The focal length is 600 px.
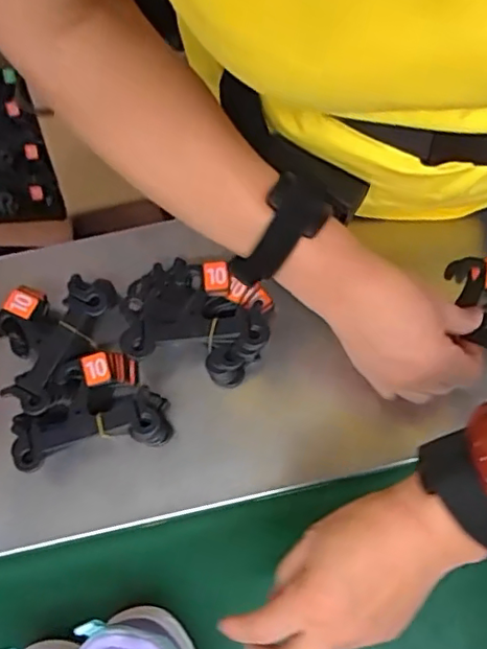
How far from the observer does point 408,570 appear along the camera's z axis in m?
0.276

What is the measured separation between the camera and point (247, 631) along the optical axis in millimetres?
299

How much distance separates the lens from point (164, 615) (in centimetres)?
42.1

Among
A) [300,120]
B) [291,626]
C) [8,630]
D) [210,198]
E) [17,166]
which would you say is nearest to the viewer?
[291,626]

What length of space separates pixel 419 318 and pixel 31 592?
34.3 cm

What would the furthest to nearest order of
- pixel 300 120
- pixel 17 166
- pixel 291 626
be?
1. pixel 17 166
2. pixel 300 120
3. pixel 291 626

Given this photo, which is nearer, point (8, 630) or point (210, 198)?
point (210, 198)

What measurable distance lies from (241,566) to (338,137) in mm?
307

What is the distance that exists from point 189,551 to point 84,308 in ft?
0.655

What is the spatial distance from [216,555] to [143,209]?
0.657 meters

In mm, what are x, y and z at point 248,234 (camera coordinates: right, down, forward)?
(4, -48, 354)

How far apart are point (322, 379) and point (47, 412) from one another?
0.220m

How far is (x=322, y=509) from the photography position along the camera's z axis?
44.7 centimetres

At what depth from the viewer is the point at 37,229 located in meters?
0.970

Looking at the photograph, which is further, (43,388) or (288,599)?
(43,388)

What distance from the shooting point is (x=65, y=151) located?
1014 millimetres

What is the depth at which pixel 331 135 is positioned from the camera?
37.9 cm

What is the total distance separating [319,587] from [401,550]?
45 millimetres

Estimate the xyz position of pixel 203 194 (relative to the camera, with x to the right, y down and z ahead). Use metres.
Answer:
(-0.020, -0.068, 0.347)

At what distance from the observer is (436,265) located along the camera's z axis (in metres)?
0.528

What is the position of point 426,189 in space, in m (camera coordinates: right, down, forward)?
(0.116, -0.082, 0.384)

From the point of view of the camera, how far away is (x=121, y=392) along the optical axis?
48.0 centimetres
